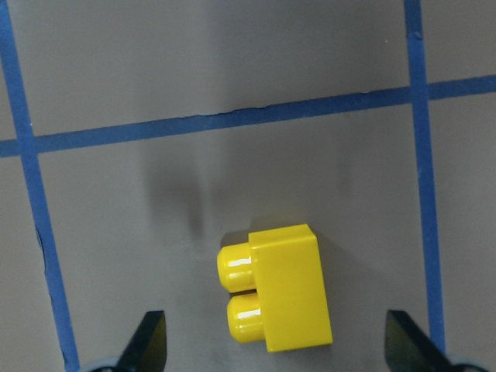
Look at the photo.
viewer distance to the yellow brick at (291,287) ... 197 mm
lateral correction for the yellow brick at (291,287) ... right
